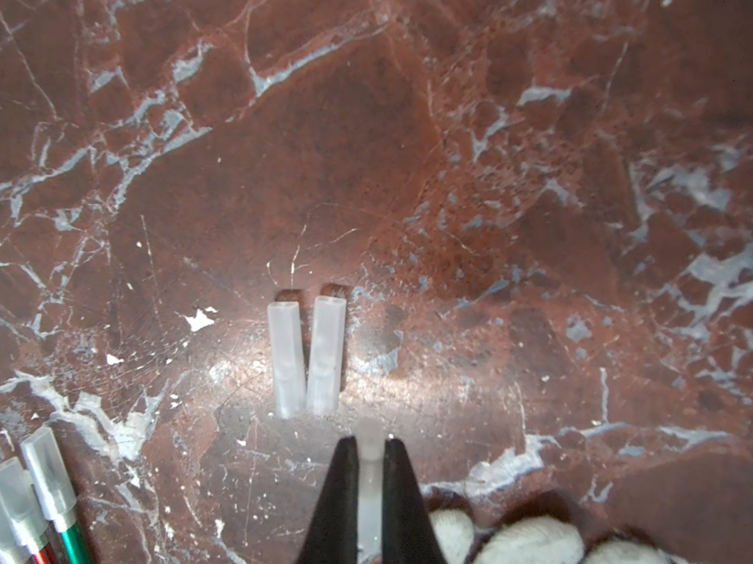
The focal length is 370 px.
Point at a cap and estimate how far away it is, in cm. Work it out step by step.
Location: (39, 449)
Endpoints: (34, 432), (67, 528)
Apparent size = √((67 − 34)² + (528 − 432)²) = 102 px
Actual size ≈ 5.1 cm
Distance from the camera = focal length × actual size / apparent size = 370 × 5.1 / 102 = 18.5 cm
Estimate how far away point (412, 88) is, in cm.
12.0
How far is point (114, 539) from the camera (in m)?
0.190
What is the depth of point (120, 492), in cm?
18.3
